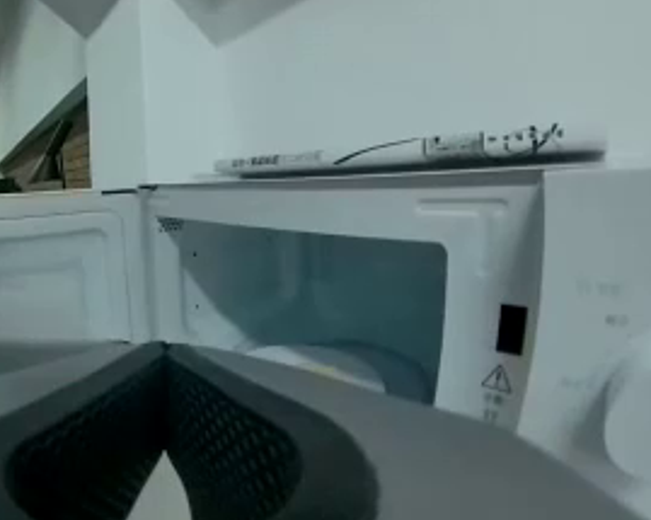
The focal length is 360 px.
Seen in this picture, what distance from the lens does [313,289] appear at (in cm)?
57.6

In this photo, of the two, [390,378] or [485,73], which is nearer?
[390,378]

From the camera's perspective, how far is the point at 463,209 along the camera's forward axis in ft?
0.574

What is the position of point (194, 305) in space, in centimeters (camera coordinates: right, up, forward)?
(-15.1, -5.9, 42.6)

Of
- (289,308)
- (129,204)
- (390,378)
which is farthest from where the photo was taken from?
(289,308)

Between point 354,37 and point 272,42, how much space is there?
0.187 metres

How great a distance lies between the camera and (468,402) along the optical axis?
19.3 cm

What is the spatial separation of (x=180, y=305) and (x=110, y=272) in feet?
0.311

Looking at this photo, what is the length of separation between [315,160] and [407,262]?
27.3 cm

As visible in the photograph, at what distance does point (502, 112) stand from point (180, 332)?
467mm

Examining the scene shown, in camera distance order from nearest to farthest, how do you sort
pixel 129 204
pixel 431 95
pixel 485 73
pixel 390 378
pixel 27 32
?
pixel 129 204, pixel 390 378, pixel 485 73, pixel 431 95, pixel 27 32

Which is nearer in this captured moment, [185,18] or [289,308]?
[289,308]

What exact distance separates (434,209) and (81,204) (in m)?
0.296

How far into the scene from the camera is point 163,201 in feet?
1.077

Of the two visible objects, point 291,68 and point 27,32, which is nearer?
point 291,68

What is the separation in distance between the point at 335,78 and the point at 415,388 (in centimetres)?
46.0

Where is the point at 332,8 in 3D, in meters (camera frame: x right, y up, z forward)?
(0.040, 0.407, 0.537)

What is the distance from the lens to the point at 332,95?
58.4 centimetres

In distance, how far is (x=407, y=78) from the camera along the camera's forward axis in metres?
0.506

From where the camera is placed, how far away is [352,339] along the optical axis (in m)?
0.534

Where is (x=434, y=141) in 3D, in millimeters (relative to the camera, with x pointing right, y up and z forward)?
(56, 56, 185)

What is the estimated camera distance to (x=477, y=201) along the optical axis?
0.559ft

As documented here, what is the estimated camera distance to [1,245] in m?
0.240
